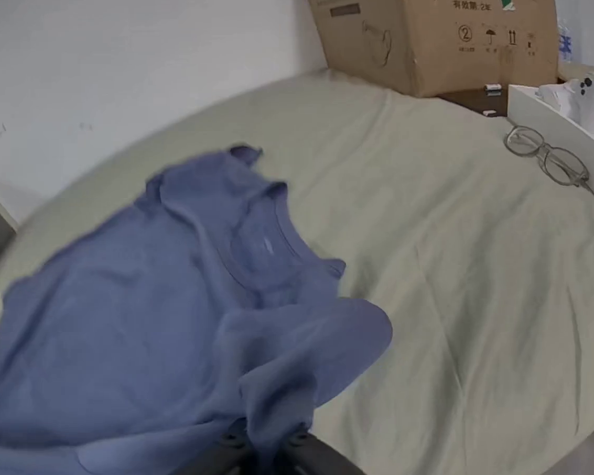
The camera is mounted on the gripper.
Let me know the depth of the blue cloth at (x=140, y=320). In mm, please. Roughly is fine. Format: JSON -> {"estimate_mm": 274}
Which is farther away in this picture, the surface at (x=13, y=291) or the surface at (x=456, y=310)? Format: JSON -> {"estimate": "surface at (x=13, y=291)"}
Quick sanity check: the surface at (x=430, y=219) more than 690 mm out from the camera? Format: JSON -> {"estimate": false}
